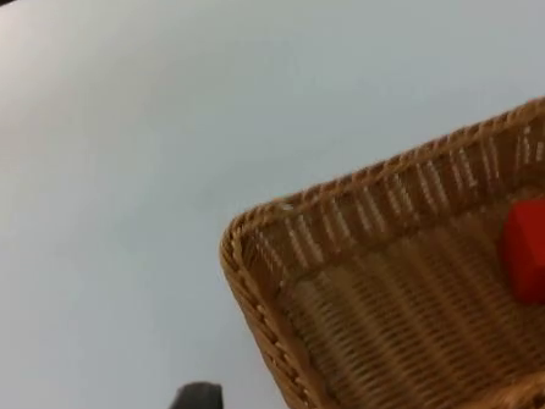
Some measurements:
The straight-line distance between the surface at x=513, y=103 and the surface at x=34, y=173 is 38 cm.
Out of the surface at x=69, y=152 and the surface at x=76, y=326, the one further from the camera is the surface at x=69, y=152.
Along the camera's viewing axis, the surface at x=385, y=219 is 50 cm out.
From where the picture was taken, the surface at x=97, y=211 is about 56 cm away.
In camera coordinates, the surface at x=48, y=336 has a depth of 49 cm.
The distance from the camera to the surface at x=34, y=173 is 58 cm.
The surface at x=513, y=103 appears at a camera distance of 61 cm.
